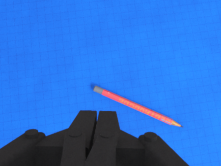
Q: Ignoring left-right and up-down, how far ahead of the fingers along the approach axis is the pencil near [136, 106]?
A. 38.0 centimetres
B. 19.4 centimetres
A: B.
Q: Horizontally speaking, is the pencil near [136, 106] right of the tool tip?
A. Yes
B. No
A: A.
